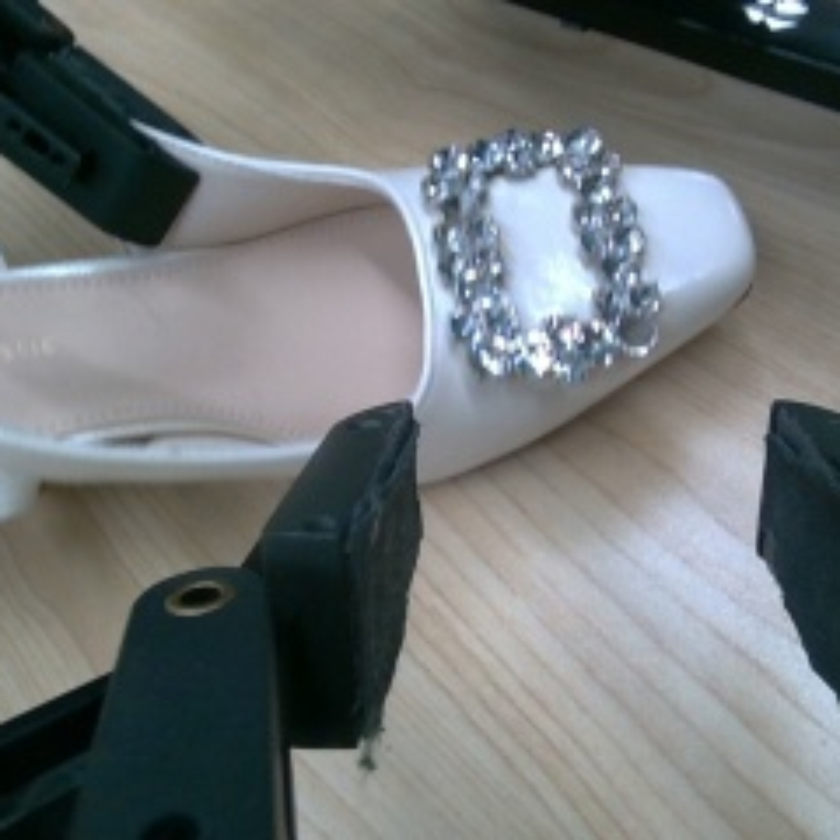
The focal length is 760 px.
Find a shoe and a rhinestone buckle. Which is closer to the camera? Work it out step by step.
Shoe: pixel (344, 288), depth ≈ 18.9 cm
Rhinestone buckle: pixel (561, 348), depth ≈ 14.9 cm
Compare the depths: 14.9 < 18.9
Closer to the camera: rhinestone buckle
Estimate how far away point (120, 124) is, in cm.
16.1
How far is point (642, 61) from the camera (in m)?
0.243
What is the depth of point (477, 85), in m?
0.256
